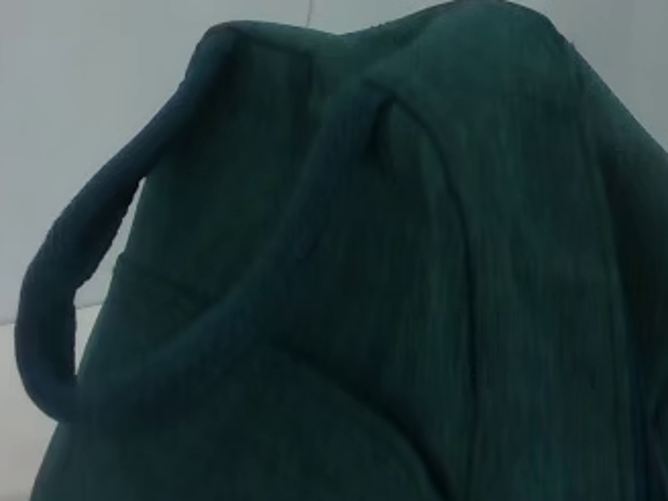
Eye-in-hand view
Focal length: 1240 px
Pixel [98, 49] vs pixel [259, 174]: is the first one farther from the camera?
yes
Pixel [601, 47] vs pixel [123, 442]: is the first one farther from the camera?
yes
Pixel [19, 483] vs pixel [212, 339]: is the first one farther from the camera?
yes
